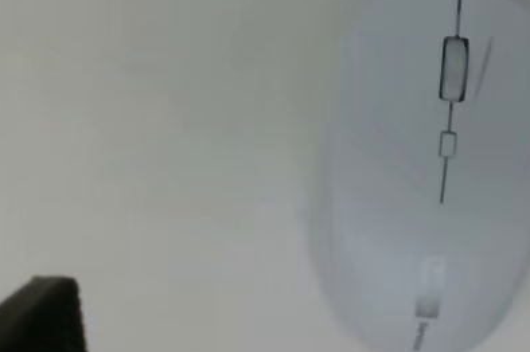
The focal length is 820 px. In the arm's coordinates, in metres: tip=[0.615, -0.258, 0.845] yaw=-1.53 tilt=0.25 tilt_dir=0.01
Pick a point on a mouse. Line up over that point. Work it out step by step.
Mouse: at (440, 165)
Going straight down, the gripper lands at: (337, 155)
Gap right in the picture ≈ 0.027 m
Gap up in the picture ≈ -0.002 m
Picture right, in the arm's axes = (cos(yaw), sin(yaw)) = (cos(-1.53), sin(-1.53)) = (0.041, -0.999)
Picture up, in the arm's axes = (-sin(yaw), cos(yaw)) = (0.999, 0.041)
Move = gap right · picture right + gap up · picture up = 0.027 · (0.041, -0.999) + (-0.002) · (0.999, 0.041) = (-0.001, -0.027) m
New position = tip + move = (0.615, -0.258) + (-0.001, -0.027) = (0.614, -0.285) m
Distance to move = √((-0.001)² + (-0.027)²) = 0.027 m
Lined up before moving (within 0.02 m)? 0.027 ≥ 0.02, so no
